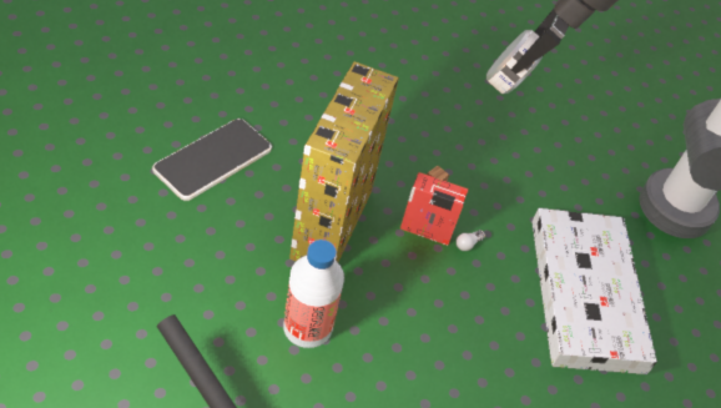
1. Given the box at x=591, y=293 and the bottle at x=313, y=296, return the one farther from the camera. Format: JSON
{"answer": "box"}
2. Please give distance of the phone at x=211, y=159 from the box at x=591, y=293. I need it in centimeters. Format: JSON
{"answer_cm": 53.9}
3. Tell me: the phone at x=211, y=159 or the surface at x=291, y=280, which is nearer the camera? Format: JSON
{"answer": "surface at x=291, y=280"}
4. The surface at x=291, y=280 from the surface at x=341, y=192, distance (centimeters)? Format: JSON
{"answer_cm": 11.2}
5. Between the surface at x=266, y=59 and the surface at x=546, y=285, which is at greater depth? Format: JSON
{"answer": "surface at x=266, y=59"}
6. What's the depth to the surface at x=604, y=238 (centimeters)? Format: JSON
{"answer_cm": 112.3}
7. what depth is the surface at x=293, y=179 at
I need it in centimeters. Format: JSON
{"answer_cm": 115.3}
